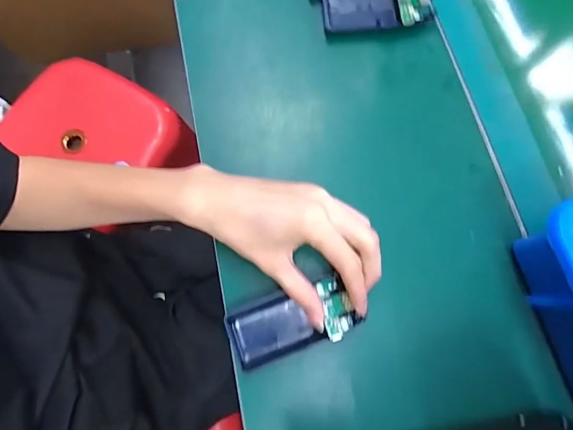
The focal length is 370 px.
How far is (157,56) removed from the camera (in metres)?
1.13

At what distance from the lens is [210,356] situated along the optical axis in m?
0.42

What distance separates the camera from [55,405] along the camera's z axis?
1.098ft

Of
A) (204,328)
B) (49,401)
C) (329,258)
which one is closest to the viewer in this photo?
(329,258)

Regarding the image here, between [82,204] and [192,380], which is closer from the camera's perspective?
[82,204]

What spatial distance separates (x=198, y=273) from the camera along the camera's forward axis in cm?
47.9

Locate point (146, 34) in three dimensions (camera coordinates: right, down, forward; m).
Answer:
(-0.431, -0.555, 1.072)

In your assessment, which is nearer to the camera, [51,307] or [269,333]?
[269,333]

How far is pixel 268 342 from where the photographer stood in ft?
0.95

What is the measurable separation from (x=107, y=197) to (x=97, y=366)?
187mm

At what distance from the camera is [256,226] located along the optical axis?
256 millimetres

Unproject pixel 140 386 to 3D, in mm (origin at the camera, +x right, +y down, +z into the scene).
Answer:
(-152, 174, 394)

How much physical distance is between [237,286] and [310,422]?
0.11 meters

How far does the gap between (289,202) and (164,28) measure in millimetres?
1038

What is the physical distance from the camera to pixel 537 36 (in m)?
1.98

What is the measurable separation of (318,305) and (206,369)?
201 millimetres

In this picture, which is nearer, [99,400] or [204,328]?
[99,400]

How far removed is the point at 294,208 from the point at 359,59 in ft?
0.61

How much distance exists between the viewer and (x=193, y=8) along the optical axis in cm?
36.2

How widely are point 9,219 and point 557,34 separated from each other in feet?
7.90

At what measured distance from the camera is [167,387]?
401 mm

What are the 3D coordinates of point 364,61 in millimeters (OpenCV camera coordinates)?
(74, -149, 347)

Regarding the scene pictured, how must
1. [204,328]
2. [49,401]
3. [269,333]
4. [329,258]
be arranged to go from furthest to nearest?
1. [204,328]
2. [49,401]
3. [269,333]
4. [329,258]
